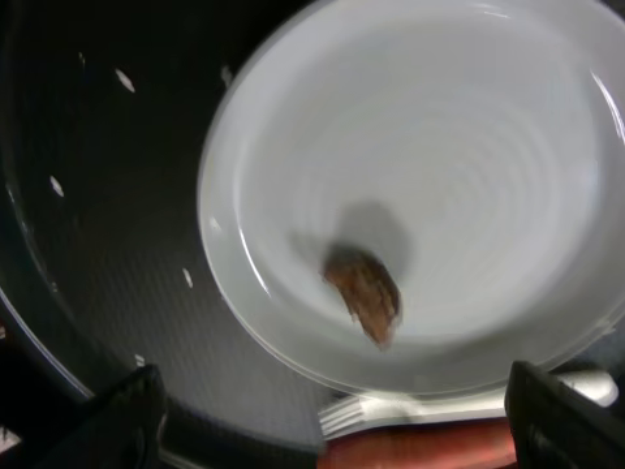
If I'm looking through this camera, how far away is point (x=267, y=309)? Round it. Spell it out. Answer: twenty-two centimetres
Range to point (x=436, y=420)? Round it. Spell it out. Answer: twenty-three centimetres
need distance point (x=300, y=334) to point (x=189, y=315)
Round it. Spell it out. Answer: six centimetres
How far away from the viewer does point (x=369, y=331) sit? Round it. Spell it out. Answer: twenty centimetres
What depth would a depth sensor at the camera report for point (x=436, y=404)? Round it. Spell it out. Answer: twenty-three centimetres
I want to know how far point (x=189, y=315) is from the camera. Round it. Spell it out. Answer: twenty-two centimetres
